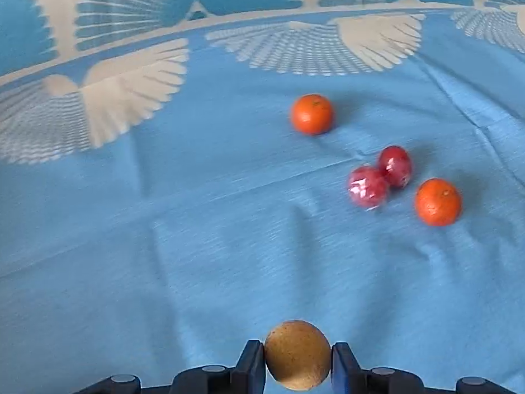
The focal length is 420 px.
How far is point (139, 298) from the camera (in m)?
0.277
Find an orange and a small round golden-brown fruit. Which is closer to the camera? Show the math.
Orange: pixel (438, 201), depth ≈ 29.9 cm
Small round golden-brown fruit: pixel (298, 350), depth ≈ 13.8 cm
Depths: 13.8 < 29.9
Closer to the camera: small round golden-brown fruit
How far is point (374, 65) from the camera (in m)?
0.421
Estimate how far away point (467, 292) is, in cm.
28.3
